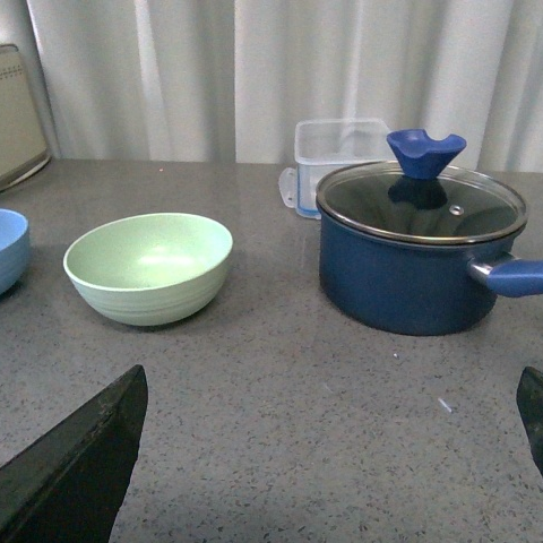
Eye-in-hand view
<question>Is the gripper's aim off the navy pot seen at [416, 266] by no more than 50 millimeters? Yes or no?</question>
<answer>no</answer>
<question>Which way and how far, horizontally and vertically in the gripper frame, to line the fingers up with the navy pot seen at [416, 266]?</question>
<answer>82 millimeters to the right, then 81 millimeters down</answer>
